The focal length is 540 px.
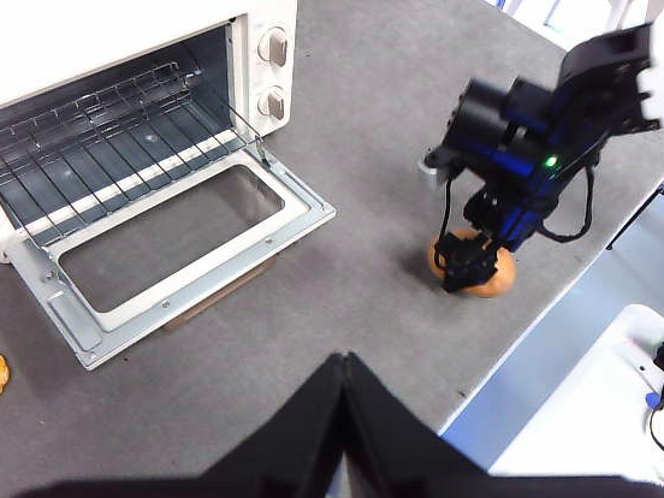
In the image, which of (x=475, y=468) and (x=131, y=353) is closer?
(x=475, y=468)

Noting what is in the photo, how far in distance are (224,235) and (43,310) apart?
0.195m

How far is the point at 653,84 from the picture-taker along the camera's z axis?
1.233 feet

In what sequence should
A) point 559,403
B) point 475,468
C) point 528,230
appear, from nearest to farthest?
point 475,468 → point 528,230 → point 559,403

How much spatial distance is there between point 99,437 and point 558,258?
0.535 meters

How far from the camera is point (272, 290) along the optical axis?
0.588 meters

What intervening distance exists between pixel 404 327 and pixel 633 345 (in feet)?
0.854

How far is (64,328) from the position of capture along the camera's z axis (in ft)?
1.596

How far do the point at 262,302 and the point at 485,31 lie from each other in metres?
0.629

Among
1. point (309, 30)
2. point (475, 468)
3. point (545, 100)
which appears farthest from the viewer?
point (309, 30)

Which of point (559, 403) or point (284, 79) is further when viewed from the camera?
point (284, 79)

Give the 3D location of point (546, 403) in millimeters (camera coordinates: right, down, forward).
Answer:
(221, 160, 558)

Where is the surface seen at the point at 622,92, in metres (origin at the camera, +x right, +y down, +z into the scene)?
(0.205, -0.111, 0.386)

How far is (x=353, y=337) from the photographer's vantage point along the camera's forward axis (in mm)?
568

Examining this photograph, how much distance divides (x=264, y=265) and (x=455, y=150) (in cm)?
24.4

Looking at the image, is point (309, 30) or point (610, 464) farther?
point (309, 30)

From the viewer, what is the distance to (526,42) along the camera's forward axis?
0.914 m

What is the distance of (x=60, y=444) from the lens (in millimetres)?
478

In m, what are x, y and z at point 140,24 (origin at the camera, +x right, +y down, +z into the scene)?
(-0.169, -0.197, 0.491)

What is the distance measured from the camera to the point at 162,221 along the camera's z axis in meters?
0.623

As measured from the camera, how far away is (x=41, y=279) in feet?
1.700

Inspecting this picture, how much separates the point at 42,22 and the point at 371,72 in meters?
0.466

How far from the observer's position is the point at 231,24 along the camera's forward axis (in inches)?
20.82
